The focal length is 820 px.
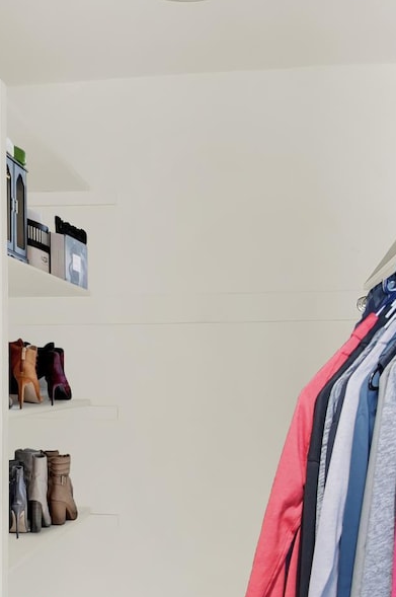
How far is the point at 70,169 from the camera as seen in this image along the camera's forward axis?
8.16 ft

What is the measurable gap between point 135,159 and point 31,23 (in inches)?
23.0

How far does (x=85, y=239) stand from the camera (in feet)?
8.60

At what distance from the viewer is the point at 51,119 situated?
9.55ft

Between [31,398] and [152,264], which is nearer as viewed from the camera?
[31,398]

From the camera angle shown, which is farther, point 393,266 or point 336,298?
point 336,298

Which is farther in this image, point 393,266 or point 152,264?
point 152,264

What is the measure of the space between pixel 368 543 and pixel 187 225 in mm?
1642

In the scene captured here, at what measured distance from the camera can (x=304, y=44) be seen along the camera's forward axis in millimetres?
2628

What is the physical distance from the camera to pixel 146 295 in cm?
281

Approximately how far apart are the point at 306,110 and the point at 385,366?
153 cm

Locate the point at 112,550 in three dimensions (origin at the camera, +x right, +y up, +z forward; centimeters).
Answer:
(-29, -85, 272)

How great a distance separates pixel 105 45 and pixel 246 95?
20.3 inches

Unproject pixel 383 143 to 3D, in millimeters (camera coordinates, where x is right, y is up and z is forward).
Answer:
(605, 504, 2783)

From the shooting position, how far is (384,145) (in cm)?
278

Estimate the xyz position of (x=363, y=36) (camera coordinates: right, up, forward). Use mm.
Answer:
(495, 783, 2583)

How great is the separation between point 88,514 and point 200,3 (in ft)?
5.03

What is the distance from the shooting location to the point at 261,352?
2744mm

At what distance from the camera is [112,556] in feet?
8.91

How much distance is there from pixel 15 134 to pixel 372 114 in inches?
50.1

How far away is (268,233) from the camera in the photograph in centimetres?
279
